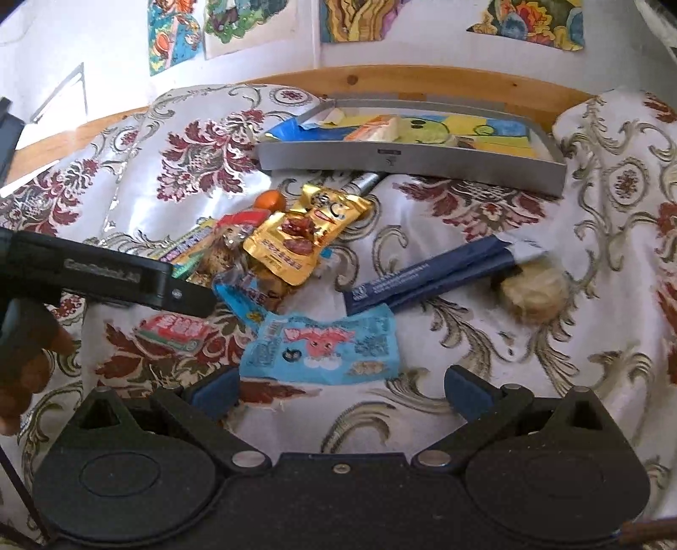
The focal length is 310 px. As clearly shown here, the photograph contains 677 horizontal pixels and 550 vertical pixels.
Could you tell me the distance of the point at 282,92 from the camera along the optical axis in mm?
440

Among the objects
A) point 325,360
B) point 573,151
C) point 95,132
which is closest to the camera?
point 325,360

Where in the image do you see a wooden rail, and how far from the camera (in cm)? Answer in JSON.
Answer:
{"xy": [423, 81], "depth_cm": 43.7}

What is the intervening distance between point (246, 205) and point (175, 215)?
0.09 meters

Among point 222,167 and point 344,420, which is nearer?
point 344,420

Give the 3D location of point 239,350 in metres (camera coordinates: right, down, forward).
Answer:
(-0.069, 0.040, 0.204)

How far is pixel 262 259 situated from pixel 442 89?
0.44 m

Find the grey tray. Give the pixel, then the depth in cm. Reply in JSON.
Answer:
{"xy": [406, 159], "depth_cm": 29.1}

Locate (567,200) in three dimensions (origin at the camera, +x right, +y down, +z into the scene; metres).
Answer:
(0.224, -0.091, 0.247)

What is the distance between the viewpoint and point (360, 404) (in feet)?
0.46

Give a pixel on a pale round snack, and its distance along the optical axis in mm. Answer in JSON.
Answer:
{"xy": [535, 290], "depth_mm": 184}

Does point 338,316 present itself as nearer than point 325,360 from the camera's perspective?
No

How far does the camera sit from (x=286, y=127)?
1.282 ft

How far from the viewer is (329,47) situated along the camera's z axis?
1.638ft

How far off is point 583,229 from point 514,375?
158mm

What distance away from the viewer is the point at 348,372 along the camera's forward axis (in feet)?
0.55

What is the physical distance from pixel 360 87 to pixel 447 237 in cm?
39.5

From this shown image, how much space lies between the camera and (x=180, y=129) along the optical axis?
1.230 feet

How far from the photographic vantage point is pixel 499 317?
0.646 ft

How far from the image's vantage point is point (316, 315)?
0.23 meters

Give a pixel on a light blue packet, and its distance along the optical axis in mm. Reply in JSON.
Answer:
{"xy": [322, 351], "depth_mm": 177}
